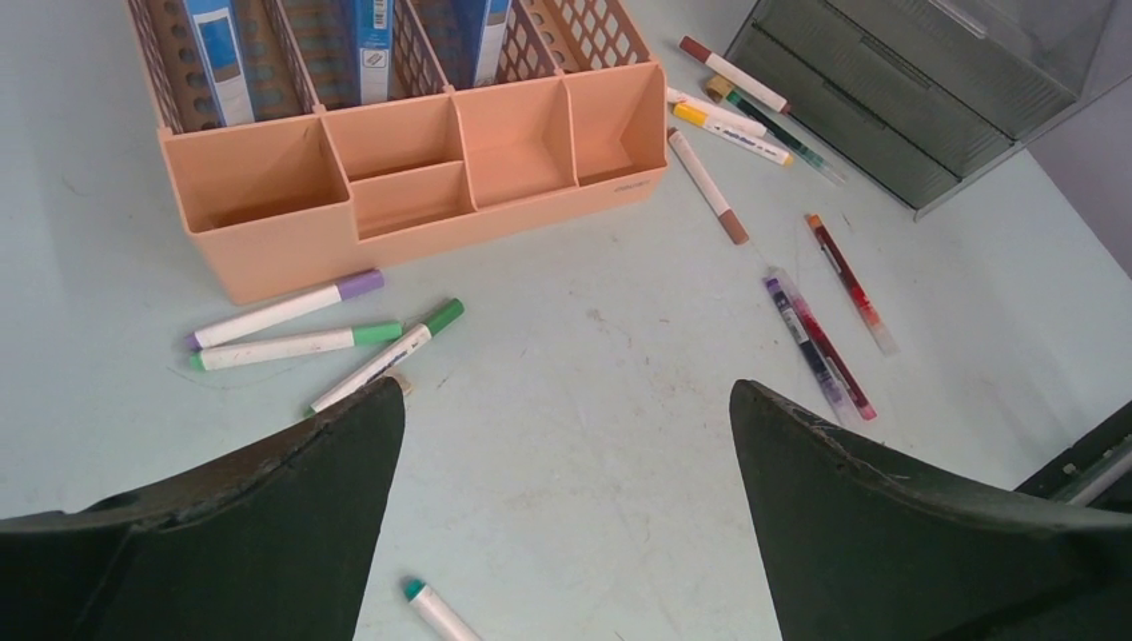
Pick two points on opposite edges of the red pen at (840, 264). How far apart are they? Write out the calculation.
Real size ≈ 14.3 cm
Endpoints: (810, 214), (893, 354)
Apparent size = √((893 − 810)² + (354 − 214)²) = 163 px
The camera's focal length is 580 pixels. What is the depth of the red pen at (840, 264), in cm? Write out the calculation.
Distance = focal length × real size / apparent size = 580 × 14.3 / 163 = 50.9 cm
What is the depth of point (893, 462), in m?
0.090
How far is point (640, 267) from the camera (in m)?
0.458
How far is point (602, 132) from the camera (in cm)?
48.1
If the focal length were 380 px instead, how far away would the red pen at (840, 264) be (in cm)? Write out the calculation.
Distance = focal length × real size / apparent size = 380 × 14.3 / 163 = 33.3 cm
